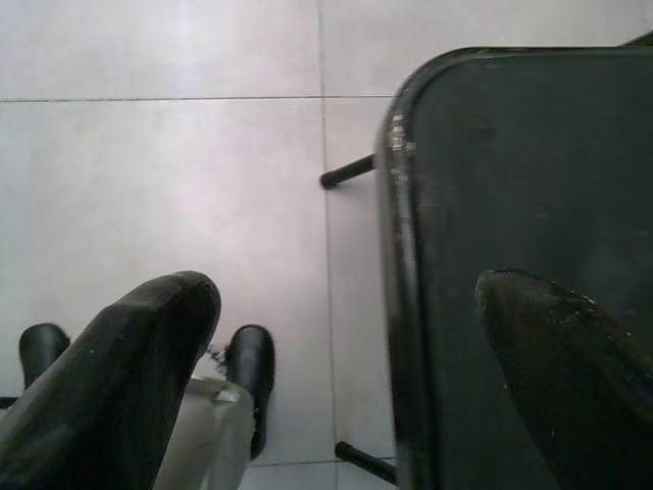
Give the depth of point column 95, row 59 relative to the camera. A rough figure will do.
Approx. 25 inches.
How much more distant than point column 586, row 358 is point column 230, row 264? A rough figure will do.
Approx. 22 inches.
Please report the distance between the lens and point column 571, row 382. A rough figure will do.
Approx. 3 inches.
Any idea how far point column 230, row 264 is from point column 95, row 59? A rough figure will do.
Approx. 15 inches.
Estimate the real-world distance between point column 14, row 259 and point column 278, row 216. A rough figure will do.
Approx. 16 inches.
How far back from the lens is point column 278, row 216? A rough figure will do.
Approx. 25 inches.
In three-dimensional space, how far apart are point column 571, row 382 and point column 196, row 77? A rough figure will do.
Approx. 27 inches.
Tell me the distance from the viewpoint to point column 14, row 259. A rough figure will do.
Approx. 24 inches.
